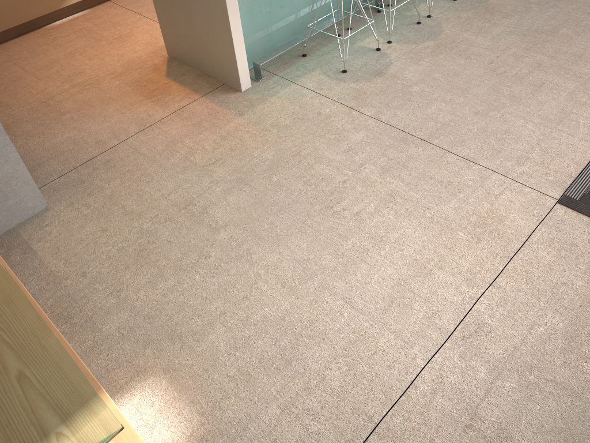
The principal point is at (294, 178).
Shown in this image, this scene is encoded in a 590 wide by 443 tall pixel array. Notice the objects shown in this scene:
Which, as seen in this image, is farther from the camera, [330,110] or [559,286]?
[330,110]

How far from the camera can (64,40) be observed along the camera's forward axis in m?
3.92

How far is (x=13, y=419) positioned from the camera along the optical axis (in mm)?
1180

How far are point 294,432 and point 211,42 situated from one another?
2261 mm

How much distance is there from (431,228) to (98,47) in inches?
112

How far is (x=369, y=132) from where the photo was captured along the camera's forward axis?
2741 mm

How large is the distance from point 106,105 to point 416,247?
6.92 ft

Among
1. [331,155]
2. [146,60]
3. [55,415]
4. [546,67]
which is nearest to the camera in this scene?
[55,415]

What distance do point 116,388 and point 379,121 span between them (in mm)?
1829

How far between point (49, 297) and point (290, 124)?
1.48 meters

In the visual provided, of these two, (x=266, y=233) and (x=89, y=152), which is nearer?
(x=266, y=233)

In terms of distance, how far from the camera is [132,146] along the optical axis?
9.29 feet

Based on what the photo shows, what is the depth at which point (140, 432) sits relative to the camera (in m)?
1.66

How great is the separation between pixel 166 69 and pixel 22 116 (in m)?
0.94

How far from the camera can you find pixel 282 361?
1804 millimetres

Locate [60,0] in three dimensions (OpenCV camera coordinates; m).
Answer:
(-1.89, -1.44, 4.12)

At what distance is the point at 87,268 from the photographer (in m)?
2.20

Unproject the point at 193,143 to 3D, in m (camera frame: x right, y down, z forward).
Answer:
(-0.56, -0.19, 2.80)

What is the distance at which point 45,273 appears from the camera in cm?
220

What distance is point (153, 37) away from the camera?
3.83m

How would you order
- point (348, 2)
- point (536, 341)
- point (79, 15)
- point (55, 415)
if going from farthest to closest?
1. point (79, 15)
2. point (348, 2)
3. point (536, 341)
4. point (55, 415)

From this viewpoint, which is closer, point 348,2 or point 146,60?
point 146,60

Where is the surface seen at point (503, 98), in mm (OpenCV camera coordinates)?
(1174, -449, 2870)
